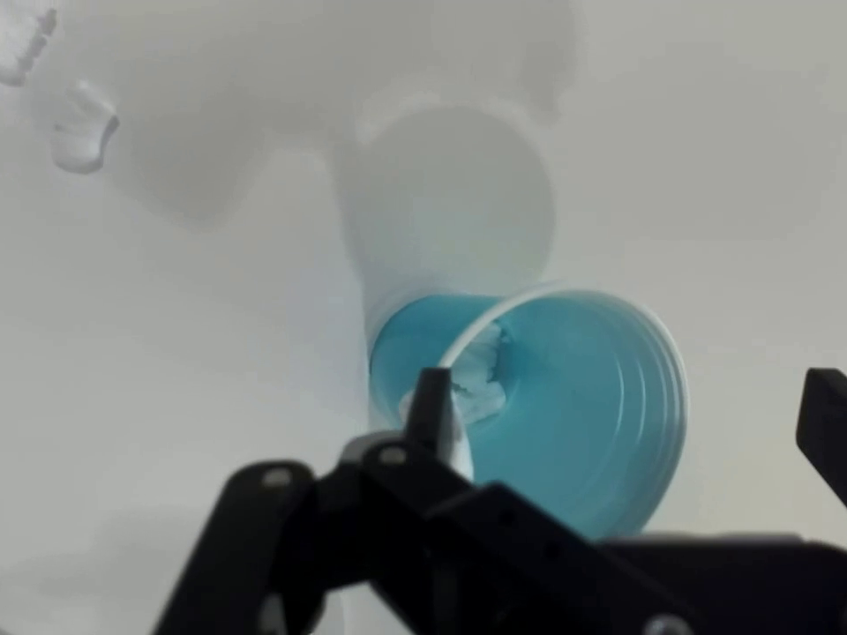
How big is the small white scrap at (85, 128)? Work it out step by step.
Physical size ≈ 2.9 cm
Edge pixels: (70, 171), (98, 92)
Size in pixels = √((98 - 70)² + (171 - 92)²) = 84 px
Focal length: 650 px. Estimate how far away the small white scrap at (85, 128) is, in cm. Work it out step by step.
Distance from the camera = focal length · physical size / size in pixels = 650 · 2.9 / 84 = 22.4 cm
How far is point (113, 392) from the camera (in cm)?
23.8
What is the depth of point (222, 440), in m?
0.257
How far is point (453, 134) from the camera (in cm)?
27.8
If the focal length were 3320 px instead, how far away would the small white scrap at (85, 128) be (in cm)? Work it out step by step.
Distance from the camera = focal length · physical size / size in pixels = 3320 · 2.9 / 84 = 114.6 cm
